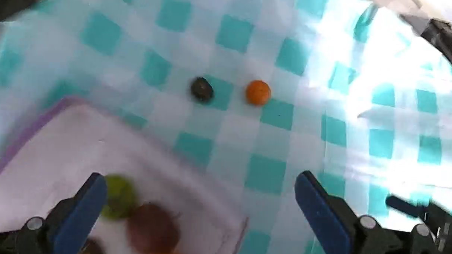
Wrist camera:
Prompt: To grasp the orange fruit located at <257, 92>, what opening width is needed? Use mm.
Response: About 46 mm.

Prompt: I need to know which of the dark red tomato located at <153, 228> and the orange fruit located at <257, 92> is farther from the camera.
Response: The orange fruit sits farther back.

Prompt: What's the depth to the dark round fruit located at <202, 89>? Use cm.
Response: I'd estimate 37.2 cm.

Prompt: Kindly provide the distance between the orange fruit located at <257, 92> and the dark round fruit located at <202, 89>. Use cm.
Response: Straight line: 9.3 cm.

